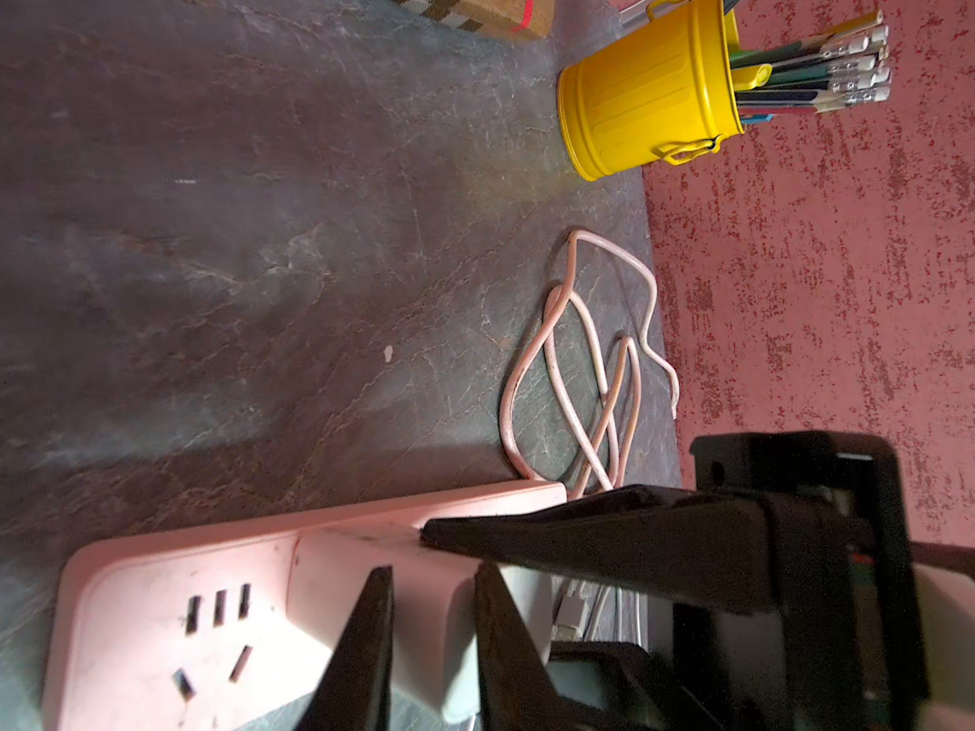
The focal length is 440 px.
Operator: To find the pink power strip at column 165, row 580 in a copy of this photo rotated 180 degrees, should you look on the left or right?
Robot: right
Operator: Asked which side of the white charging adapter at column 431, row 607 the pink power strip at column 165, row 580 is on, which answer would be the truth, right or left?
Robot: left
